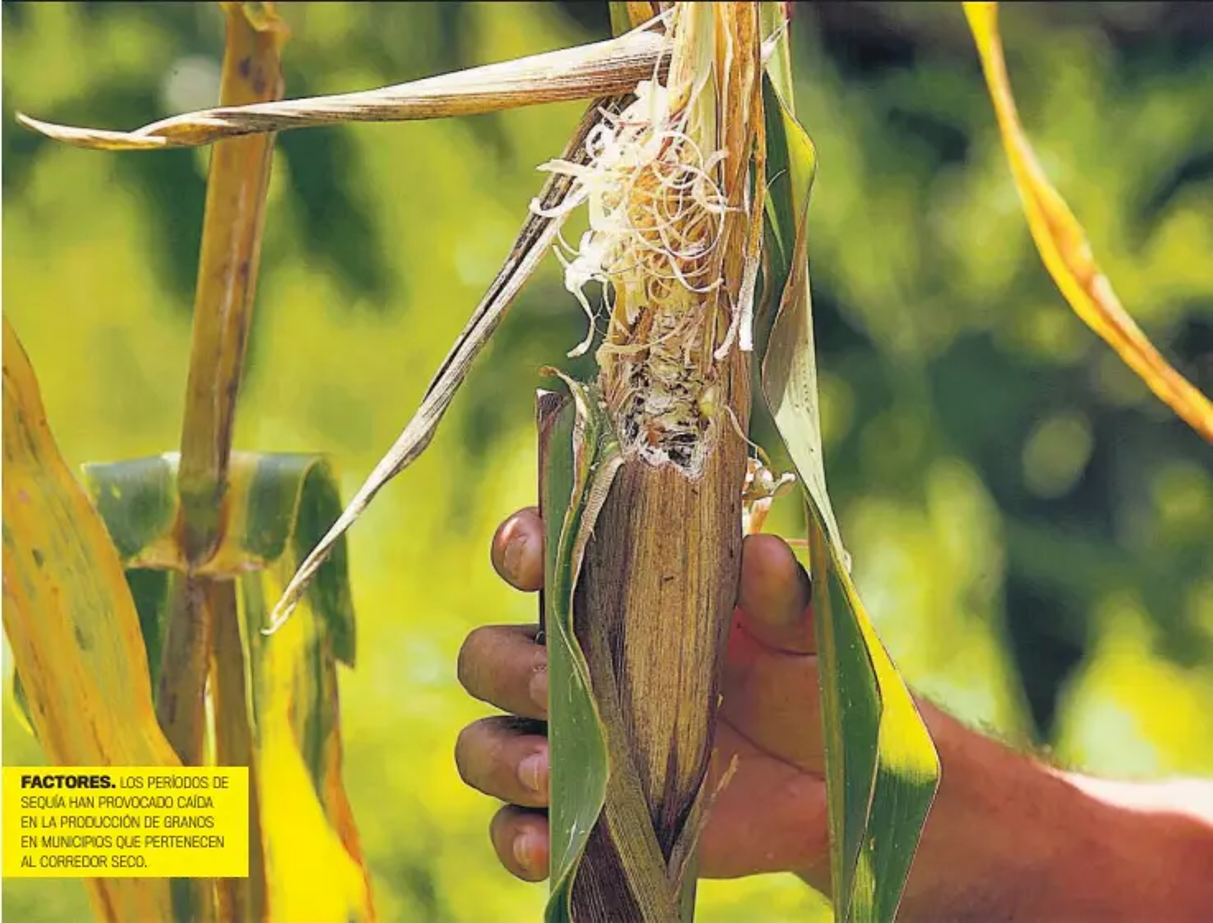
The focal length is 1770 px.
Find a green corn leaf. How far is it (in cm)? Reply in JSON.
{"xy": [566, 662], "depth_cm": 38.8}
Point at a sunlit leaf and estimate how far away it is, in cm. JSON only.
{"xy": [402, 99], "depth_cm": 38.7}
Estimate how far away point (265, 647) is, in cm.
57.3
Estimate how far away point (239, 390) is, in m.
0.571
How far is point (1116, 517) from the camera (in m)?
0.573
